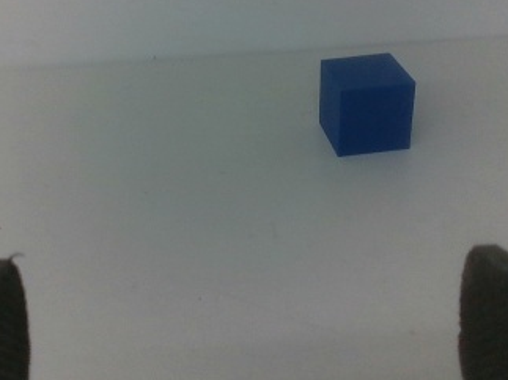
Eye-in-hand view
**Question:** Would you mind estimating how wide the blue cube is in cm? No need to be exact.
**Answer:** around 6 cm

